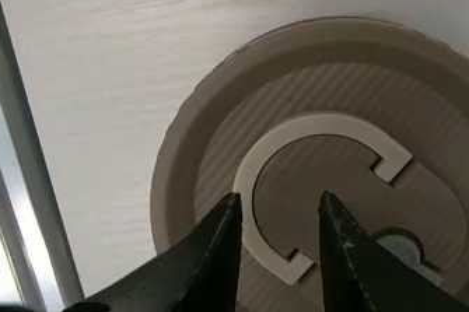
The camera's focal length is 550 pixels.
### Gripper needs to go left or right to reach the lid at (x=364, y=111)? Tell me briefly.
With the gripper as reference, the lid at (x=364, y=111) sits to the right.

